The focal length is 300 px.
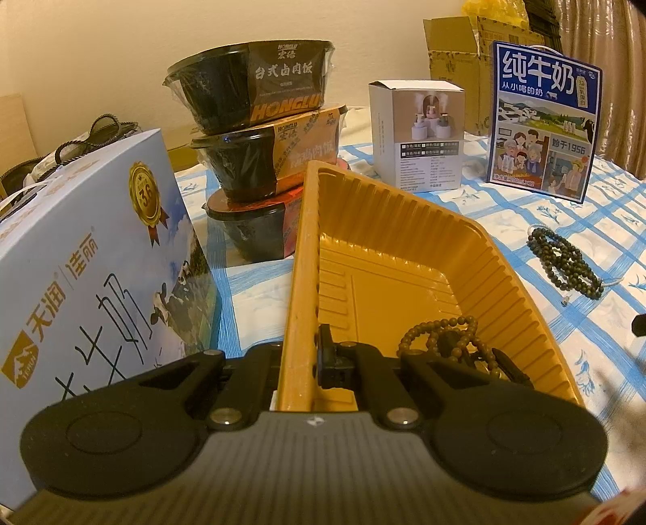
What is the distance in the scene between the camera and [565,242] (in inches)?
12.24

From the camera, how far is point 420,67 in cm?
111.0

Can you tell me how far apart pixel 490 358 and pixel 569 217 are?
0.399m

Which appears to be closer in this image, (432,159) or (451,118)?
(451,118)

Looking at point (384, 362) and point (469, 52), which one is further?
point (469, 52)

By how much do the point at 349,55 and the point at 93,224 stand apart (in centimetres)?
123.9

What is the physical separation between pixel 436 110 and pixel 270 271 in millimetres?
352

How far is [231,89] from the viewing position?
25.0cm

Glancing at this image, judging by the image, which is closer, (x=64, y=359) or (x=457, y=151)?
(x=64, y=359)

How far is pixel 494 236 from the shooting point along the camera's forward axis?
1.184ft

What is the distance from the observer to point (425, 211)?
0.940 ft

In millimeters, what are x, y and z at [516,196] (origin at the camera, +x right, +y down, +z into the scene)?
(367, -108, 445)

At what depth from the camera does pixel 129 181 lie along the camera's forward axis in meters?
0.162

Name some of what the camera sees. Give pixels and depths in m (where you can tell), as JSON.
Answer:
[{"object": "white box", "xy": [420, 133], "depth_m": 0.428}, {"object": "brown bead necklace", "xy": [448, 343]}, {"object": "blue milk carton box", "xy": [89, 258], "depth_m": 0.112}, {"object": "orange plastic tray", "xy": [407, 250], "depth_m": 0.306}, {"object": "dark green bead necklace", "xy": [565, 261]}]

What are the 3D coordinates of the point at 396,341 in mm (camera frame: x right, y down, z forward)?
(63, 65, 217)

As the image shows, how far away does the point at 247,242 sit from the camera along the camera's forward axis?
1.150 ft

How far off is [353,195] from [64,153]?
83.6 centimetres

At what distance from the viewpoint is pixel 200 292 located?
0.872 ft
